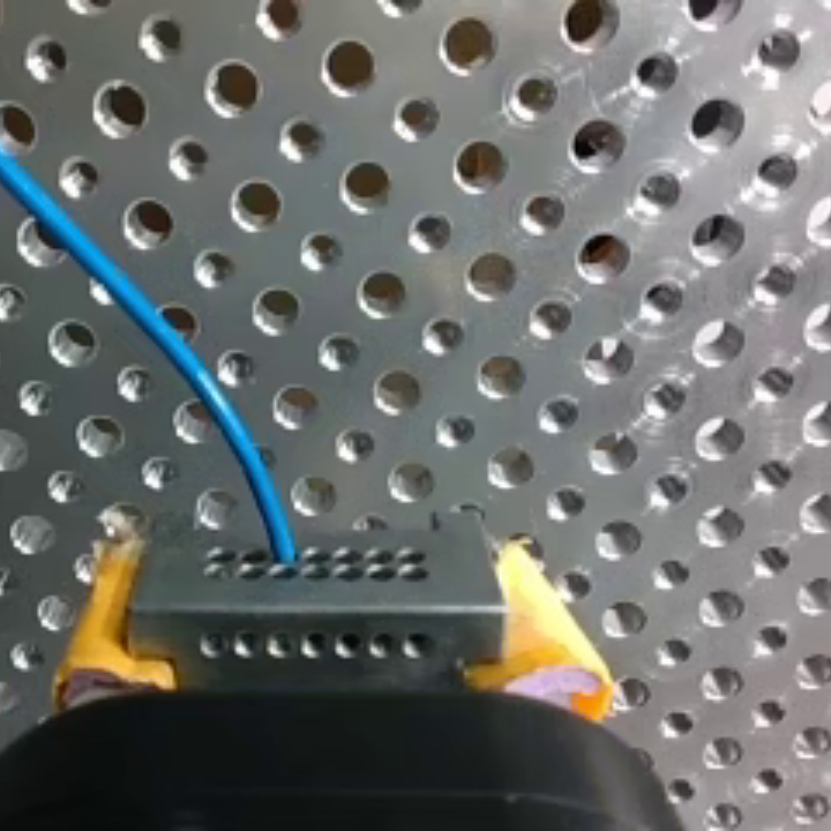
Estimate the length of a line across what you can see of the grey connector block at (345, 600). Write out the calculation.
Actual span ≈ 4.0 cm
Edge pixels: (133, 600), (503, 600)
Span in pixels = 503 − 133 = 370 px
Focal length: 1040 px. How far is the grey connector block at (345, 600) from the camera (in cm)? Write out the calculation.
Depth = focal length × actual span ÷ span in pixels = 1040 × 4.0 ÷ 370 = 11.2 cm
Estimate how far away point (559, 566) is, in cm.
21.9
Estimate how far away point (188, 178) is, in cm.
18.6
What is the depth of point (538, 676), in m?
0.114
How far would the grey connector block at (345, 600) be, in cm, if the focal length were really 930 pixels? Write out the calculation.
Depth = focal length × actual span ÷ span in pixels = 930 × 4.0 ÷ 370 = 10.1 cm
